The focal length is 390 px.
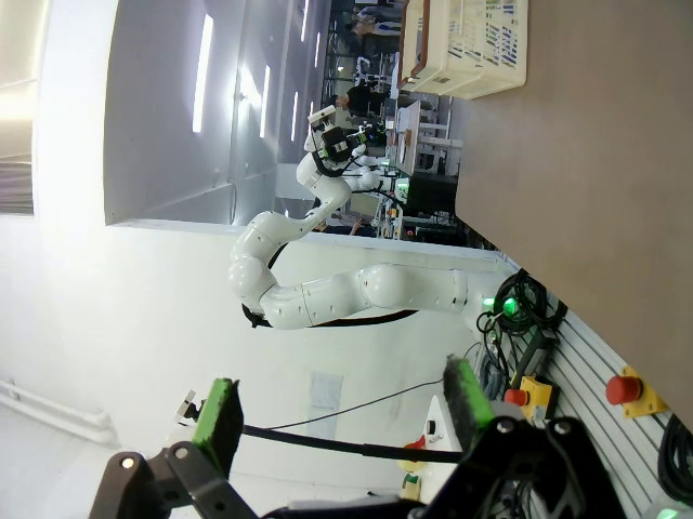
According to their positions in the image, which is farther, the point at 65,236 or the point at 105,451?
the point at 105,451

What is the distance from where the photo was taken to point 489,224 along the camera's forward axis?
810 millimetres

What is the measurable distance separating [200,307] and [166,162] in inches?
45.99

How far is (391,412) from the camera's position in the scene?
221.9cm

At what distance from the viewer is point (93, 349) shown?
81.96 inches

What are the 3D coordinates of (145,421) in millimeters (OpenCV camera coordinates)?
(-1373, 1059, 2262)

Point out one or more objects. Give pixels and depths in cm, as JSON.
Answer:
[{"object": "basket", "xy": [465, 42], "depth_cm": 60.2}]

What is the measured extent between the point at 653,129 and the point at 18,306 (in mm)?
3146

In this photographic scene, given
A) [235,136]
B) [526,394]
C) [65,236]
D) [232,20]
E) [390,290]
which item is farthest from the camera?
[235,136]

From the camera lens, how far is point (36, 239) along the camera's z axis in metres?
1.858

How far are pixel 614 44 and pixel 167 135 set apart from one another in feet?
8.716

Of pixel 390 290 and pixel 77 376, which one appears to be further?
pixel 77 376

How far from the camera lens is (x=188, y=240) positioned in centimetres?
187.1

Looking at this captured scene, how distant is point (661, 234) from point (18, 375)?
11.735 feet

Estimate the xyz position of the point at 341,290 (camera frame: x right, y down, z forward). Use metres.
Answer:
(-0.011, 0.057, 0.931)

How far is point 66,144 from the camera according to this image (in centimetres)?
169.4

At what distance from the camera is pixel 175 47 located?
2213 mm

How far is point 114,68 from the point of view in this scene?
1.638m
